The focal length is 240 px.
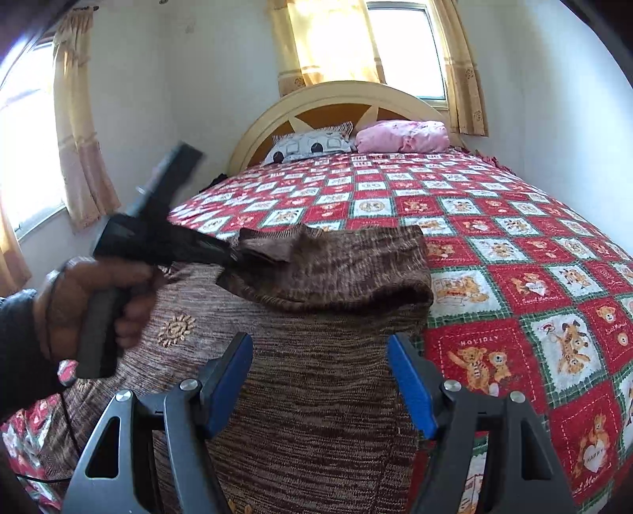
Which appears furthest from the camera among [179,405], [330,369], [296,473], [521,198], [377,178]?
[377,178]

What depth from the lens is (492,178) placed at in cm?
61.4

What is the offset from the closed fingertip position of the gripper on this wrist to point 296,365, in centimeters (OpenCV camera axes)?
(-1.8, 3.7, 4.8)

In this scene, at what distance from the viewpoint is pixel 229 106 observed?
1.605 metres

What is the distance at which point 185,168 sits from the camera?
183 mm

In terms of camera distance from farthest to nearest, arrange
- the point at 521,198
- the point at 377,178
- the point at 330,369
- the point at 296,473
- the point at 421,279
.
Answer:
the point at 377,178 → the point at 521,198 → the point at 421,279 → the point at 330,369 → the point at 296,473

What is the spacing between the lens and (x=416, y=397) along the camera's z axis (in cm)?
7.3

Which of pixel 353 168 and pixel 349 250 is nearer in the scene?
pixel 349 250

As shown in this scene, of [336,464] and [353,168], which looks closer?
[336,464]

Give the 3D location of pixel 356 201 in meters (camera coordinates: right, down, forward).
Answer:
(0.081, -0.150, 0.503)

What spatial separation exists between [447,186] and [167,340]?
707 mm

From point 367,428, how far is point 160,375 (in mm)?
197

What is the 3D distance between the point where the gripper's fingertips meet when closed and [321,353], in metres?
0.059

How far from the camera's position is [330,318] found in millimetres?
213

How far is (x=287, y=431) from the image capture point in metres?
0.132

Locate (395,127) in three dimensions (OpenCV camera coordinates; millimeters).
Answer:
(458, -850, 1215)

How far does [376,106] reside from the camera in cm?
140.6

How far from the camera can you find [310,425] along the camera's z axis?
0.134 metres

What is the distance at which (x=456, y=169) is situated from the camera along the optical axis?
2.490 ft

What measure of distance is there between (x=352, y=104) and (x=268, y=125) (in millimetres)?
668

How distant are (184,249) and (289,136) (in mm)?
1708

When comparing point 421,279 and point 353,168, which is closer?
point 421,279

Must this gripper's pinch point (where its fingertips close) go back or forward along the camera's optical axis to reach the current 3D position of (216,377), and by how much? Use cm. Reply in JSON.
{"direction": "back", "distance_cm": 5.5}

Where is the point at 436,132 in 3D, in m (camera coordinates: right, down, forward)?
(0.676, -0.791, 1.104)

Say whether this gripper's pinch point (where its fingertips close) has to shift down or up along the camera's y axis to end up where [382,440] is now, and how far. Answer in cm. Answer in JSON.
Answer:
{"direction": "down", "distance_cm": 6.3}

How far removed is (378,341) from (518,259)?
9.66 inches

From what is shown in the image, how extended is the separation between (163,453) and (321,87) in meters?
1.951
